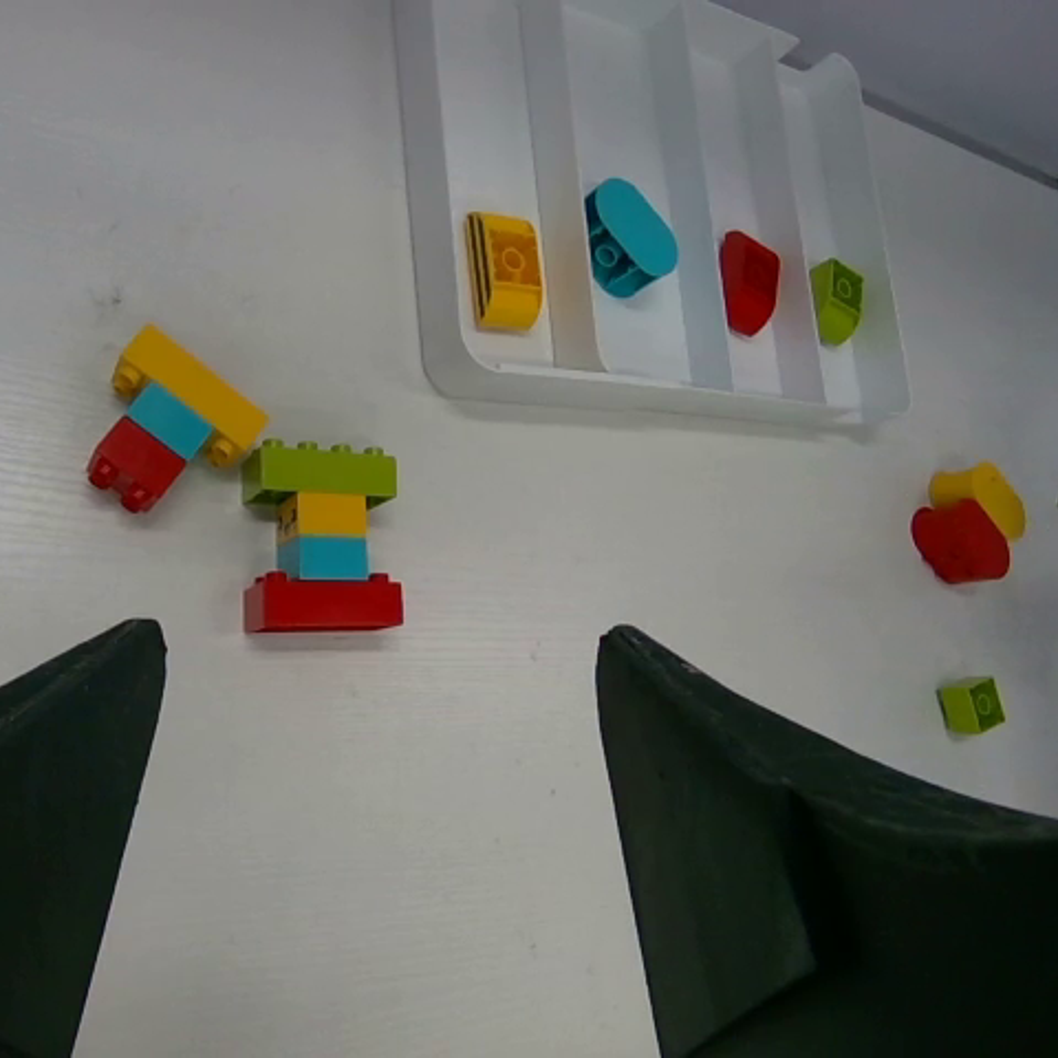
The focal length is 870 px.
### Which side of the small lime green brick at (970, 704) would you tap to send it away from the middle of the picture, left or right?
Left

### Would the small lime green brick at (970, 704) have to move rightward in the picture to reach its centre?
No

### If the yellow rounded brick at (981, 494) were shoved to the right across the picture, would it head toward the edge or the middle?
The edge

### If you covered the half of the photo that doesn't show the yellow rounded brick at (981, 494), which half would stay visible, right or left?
Right

